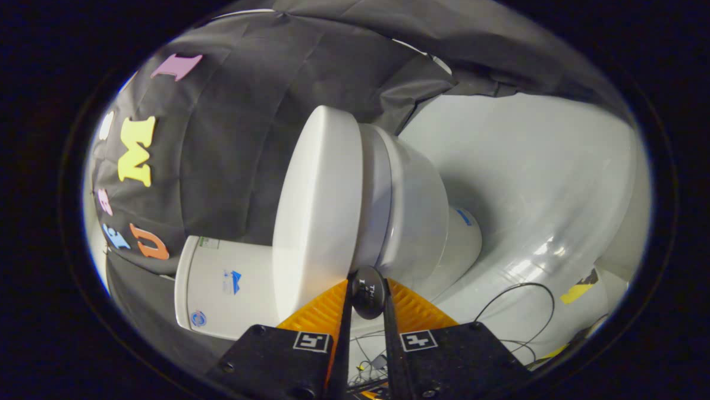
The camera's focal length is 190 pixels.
What's the z-distance of the spot at pixel (242, 280) from the camera? No need to be exact.
Answer:
I'd say 41 centimetres.
what's the real distance the spot at pixel (246, 272) to the spot at pixel (522, 163)
No need to be exact.
Answer:
Around 83 centimetres, point to point.
What is the direct line distance between the spot at pixel (483, 331) and the spot at pixel (242, 280)? No need to be exact.
Answer:
I get 54 centimetres.
How much distance separates the camera from the spot at pixel (246, 272)? No need to be exact.
Answer:
Approximately 44 centimetres.
What's the range from the camera to the spot at pixel (267, 84)? No need to be exact.
Answer:
It's 58 centimetres away.
Please estimate how far the spot at pixel (279, 109) lies from the spot at pixel (527, 186). No need to be exact.
Answer:
My estimate is 93 centimetres.
